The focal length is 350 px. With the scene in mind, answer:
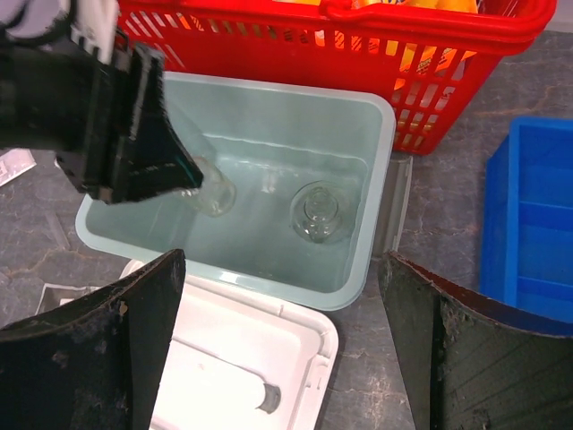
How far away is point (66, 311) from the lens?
0.09 meters

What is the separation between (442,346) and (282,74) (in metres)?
0.35

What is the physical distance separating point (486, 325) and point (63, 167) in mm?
246

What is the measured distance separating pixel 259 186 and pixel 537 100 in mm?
398

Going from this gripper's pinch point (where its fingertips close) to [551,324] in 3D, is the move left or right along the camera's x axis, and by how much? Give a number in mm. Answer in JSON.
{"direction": "right", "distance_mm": 58}

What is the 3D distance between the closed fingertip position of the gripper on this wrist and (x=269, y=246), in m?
0.31

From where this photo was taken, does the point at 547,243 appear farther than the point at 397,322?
Yes

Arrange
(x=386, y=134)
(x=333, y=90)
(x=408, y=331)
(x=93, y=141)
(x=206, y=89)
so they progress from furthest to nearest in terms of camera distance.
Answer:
1. (x=206, y=89)
2. (x=333, y=90)
3. (x=386, y=134)
4. (x=93, y=141)
5. (x=408, y=331)

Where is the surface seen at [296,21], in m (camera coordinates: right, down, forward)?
(0.010, -0.161, 0.289)

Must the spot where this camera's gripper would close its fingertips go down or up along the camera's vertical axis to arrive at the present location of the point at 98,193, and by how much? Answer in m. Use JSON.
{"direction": "up", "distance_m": 0.032}

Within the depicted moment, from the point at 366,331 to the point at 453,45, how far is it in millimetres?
303

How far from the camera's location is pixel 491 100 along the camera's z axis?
0.48 m

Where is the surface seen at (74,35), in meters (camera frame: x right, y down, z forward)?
(-0.114, -0.098, 0.188)

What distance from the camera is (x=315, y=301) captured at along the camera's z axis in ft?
0.94

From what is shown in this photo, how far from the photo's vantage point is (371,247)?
297 millimetres

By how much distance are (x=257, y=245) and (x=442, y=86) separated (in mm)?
279

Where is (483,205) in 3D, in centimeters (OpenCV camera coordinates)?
(24.8, -1.3, 43.7)

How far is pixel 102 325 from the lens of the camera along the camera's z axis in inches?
3.27

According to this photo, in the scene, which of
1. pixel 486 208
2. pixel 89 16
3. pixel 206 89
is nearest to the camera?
pixel 89 16

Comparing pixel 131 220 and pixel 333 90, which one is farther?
pixel 131 220

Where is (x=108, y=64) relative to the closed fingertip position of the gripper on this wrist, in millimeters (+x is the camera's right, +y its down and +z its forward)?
(-91, -97, 34)

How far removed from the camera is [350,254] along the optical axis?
348 millimetres

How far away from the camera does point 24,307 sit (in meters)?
0.49

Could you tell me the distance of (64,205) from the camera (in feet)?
1.77

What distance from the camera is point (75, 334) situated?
7.3cm

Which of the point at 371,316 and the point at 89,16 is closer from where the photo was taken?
the point at 89,16

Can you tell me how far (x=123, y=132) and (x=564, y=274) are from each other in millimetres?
464
